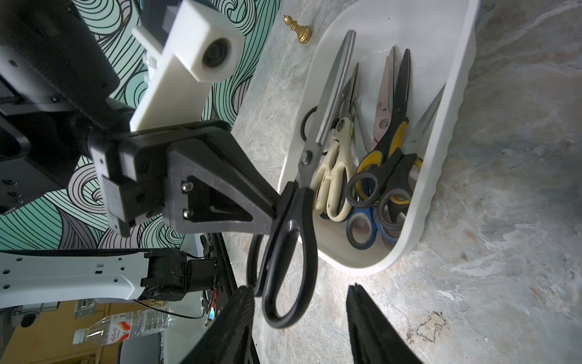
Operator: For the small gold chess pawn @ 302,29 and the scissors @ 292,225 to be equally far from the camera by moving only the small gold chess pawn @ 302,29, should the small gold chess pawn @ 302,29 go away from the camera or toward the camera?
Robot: Toward the camera.
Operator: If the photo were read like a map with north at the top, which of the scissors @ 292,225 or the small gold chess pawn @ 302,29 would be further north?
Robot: The small gold chess pawn.
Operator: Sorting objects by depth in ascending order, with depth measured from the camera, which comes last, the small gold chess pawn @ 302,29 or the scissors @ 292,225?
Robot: The small gold chess pawn.
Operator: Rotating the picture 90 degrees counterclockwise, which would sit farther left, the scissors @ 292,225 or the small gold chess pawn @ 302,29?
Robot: The small gold chess pawn.
